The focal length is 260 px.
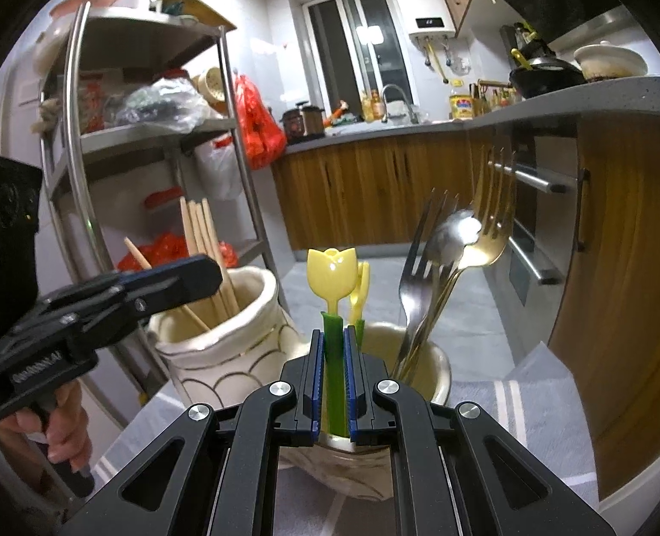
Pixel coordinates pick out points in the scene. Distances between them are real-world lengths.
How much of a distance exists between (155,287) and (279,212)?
1662mm

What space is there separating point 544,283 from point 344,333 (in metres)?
0.574

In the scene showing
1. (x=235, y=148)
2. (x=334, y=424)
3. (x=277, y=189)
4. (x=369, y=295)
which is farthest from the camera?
(x=277, y=189)

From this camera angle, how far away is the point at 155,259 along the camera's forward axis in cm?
55.9

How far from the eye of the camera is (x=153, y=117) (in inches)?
16.71

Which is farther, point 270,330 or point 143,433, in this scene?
point 143,433

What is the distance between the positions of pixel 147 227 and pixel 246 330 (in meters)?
0.912

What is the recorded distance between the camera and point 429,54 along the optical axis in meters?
1.338

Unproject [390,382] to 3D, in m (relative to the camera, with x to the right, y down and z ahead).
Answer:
(0.020, 0.038, 0.081)

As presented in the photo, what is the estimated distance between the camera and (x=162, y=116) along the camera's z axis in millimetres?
442

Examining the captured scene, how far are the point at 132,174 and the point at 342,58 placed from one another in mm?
1855

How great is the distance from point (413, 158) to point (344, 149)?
390 millimetres

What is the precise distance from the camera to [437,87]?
146.0cm

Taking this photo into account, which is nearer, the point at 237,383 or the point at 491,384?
the point at 237,383

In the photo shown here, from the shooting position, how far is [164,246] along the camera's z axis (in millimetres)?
595

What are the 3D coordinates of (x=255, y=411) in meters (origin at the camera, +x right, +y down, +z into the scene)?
(-0.022, 0.042, 0.066)

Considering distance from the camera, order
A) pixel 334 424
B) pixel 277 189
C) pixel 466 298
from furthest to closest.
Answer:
pixel 277 189, pixel 466 298, pixel 334 424

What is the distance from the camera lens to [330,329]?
122 millimetres

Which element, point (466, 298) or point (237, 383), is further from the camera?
point (466, 298)

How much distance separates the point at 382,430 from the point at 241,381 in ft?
0.245

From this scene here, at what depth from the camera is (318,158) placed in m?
1.460

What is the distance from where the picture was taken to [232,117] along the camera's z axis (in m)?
0.700

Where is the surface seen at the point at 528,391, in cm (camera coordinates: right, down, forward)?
(16.6, 10.3, 15.7)
